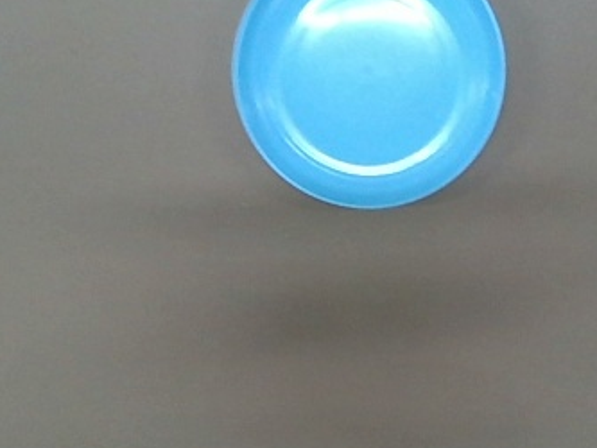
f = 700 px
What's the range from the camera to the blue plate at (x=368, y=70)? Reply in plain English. 0.518 meters or so.
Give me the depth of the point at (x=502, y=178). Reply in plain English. Approximately 0.532 meters.
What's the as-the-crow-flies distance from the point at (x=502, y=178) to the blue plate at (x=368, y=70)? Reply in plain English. 0.133 meters or so.
